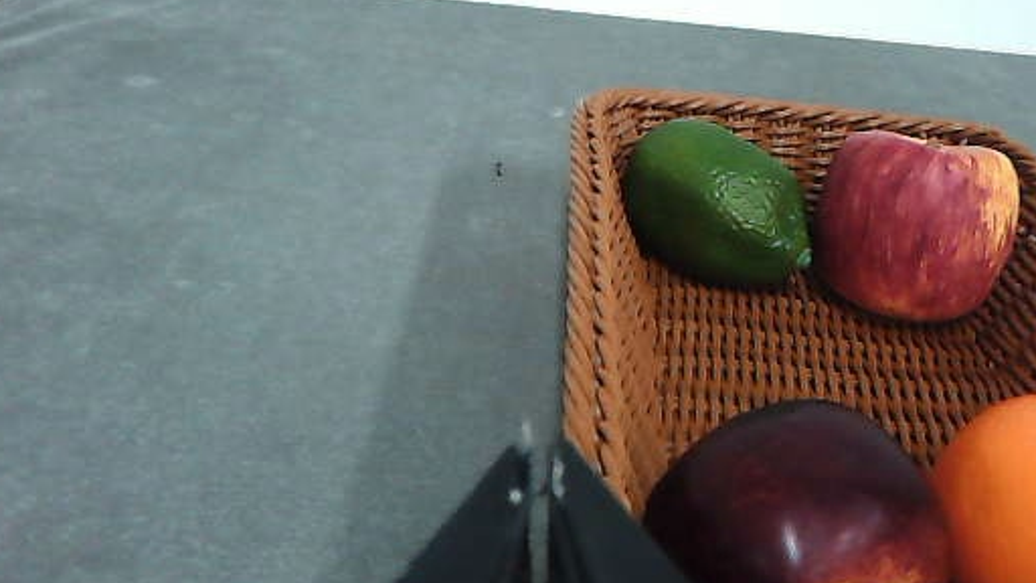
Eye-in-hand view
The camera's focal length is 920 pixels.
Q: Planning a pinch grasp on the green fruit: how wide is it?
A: About 2.3 in.
